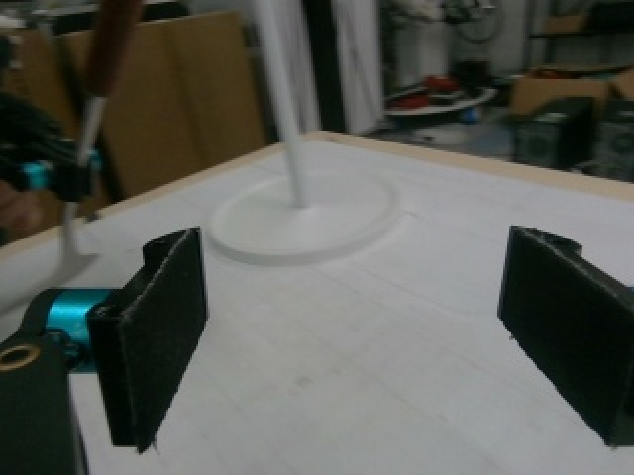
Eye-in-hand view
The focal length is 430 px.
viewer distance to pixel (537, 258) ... 0.089 m
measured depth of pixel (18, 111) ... 0.281 m
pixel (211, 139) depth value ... 2.013 m
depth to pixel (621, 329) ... 0.067 m
